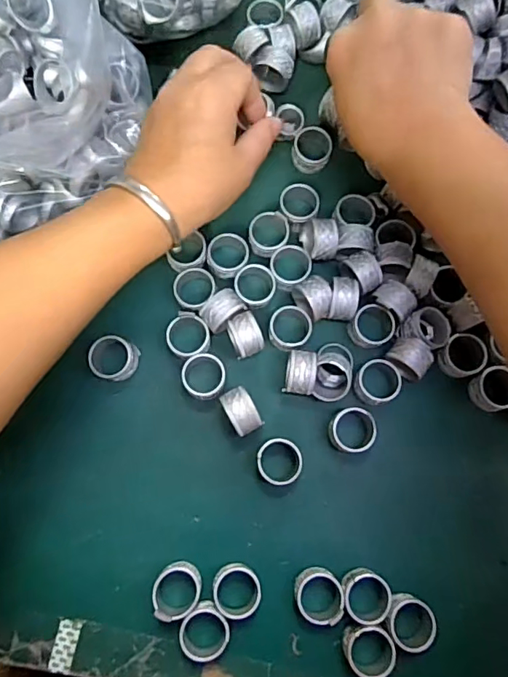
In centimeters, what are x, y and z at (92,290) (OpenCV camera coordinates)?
(-8.3, -2.5, 25.7)

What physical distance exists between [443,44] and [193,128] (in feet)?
0.464

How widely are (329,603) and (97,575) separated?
0.140 m

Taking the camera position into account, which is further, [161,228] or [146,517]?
[146,517]

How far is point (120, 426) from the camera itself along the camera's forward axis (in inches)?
12.77

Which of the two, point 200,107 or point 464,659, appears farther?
point 464,659

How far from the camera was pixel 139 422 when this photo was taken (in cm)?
32.6

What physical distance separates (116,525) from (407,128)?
0.285 meters

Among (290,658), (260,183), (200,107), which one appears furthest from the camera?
(260,183)

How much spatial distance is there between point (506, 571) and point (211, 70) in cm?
34.6

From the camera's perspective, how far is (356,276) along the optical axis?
0.325m

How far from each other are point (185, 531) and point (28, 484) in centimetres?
10.2

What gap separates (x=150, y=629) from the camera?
29.7cm

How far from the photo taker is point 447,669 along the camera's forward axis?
0.975ft

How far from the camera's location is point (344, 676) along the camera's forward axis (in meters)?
0.295

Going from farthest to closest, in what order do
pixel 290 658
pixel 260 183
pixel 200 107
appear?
1. pixel 260 183
2. pixel 290 658
3. pixel 200 107

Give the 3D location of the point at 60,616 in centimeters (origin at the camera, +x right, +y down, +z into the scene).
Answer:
(-11.4, 16.4, 29.8)

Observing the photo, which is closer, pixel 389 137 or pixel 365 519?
pixel 389 137

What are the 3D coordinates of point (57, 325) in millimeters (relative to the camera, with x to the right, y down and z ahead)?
(-95, -7, 245)

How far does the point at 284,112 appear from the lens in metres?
0.365

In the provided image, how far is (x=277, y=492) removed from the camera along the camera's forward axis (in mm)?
317

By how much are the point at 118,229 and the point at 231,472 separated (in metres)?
0.162

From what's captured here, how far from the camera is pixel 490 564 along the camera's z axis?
1.027ft
